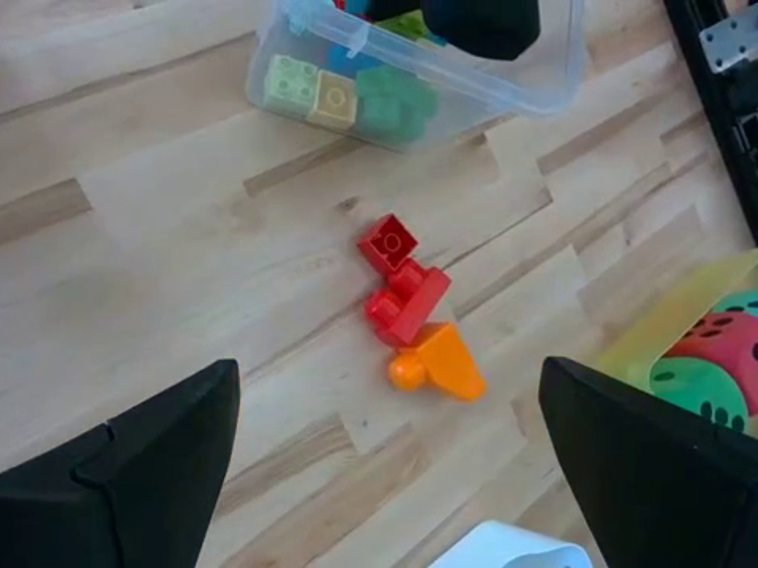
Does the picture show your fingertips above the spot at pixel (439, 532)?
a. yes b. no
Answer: a. yes
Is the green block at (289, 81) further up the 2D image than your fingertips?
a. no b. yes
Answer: b. yes
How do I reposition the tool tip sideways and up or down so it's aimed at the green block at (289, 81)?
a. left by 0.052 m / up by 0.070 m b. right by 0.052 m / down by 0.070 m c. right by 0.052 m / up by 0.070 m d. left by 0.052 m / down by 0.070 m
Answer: a. left by 0.052 m / up by 0.070 m
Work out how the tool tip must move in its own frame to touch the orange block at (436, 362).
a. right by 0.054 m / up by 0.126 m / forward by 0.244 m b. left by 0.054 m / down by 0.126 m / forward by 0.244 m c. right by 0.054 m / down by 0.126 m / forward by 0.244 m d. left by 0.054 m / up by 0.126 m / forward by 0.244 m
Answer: c. right by 0.054 m / down by 0.126 m / forward by 0.244 m
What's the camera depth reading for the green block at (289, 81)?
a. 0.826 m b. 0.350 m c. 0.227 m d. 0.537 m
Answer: b. 0.350 m
